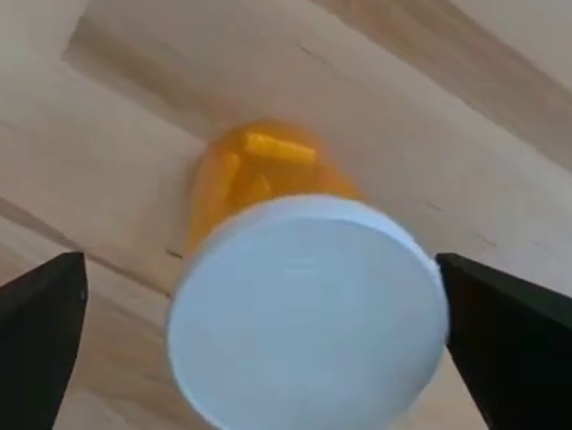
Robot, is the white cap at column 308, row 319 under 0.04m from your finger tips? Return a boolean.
True

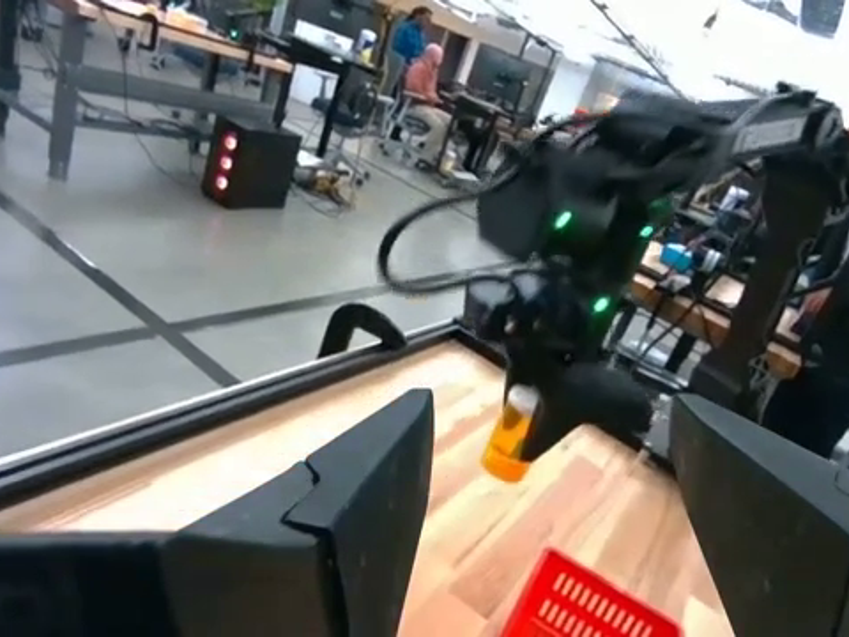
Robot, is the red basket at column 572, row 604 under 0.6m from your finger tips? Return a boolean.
True

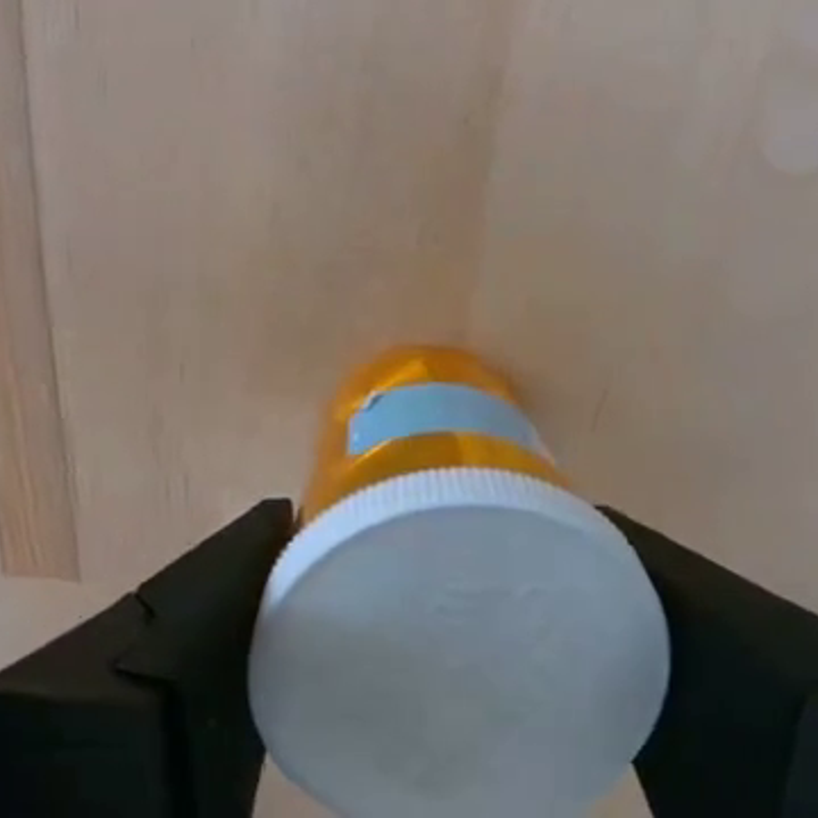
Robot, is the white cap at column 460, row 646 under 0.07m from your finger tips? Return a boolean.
True

